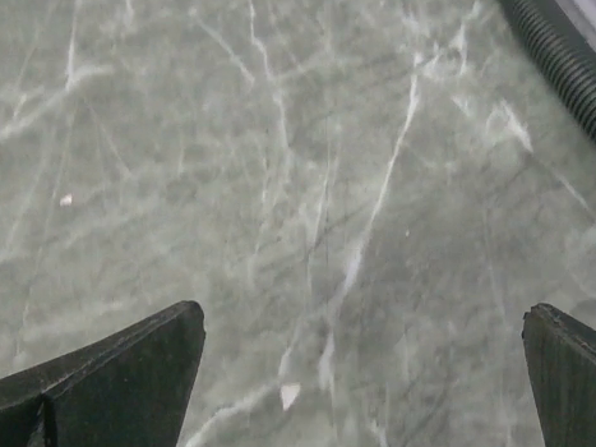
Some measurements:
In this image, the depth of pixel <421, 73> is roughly 28 cm.
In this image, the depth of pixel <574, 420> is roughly 10 cm.
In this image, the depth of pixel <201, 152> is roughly 27 cm.
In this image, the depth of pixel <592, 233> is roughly 22 cm.
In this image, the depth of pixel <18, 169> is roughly 27 cm.
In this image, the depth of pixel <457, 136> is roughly 26 cm.
